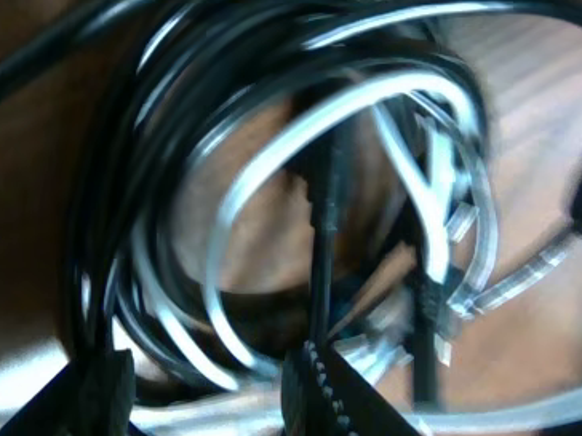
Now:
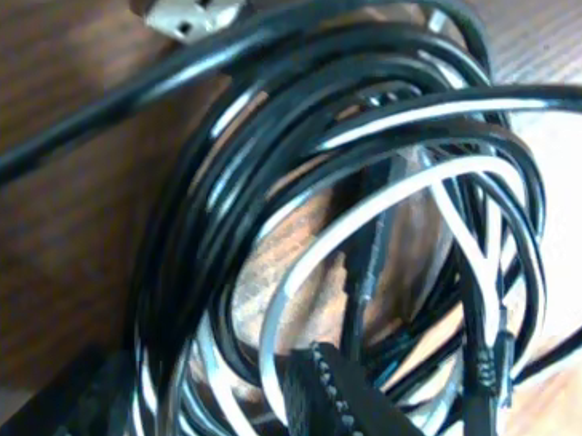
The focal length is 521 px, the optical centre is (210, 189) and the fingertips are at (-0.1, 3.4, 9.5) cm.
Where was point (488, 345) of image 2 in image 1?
[436, 282]
